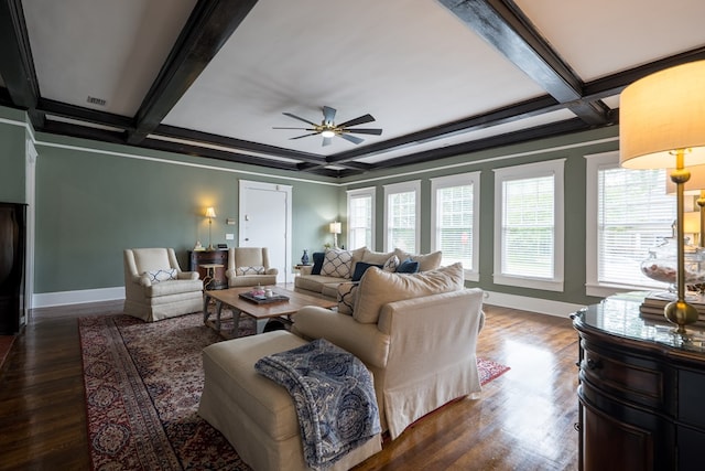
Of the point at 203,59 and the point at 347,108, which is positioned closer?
the point at 203,59

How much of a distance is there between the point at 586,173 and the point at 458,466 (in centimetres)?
447

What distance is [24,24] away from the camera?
2596mm

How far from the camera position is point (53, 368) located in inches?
112

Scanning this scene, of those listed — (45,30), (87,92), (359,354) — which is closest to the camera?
(359,354)

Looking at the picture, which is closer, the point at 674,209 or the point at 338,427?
the point at 338,427

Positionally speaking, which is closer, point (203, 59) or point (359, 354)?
point (359, 354)

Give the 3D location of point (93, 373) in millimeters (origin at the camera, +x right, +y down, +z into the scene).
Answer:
(-2135, 1133, 2746)

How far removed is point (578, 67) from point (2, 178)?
6.40m

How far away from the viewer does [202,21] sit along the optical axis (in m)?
2.43

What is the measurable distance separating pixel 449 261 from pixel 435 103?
316 cm

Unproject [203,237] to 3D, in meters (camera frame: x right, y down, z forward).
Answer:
(-2.95, 0.04, 6.59)

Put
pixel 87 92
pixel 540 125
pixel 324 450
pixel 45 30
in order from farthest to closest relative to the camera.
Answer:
pixel 540 125
pixel 87 92
pixel 45 30
pixel 324 450

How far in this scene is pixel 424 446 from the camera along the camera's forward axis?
190 centimetres

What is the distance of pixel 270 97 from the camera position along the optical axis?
13.2 ft

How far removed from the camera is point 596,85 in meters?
3.50

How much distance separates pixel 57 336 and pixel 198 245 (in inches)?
113

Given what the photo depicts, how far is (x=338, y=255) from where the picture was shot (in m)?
5.62

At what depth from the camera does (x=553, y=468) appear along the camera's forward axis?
1740 millimetres

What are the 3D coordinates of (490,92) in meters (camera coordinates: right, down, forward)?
(1.60, -1.65, 3.86)

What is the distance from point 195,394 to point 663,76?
3.01 meters

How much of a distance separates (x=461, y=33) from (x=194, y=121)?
395 centimetres

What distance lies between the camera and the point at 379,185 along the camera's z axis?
25.4 feet
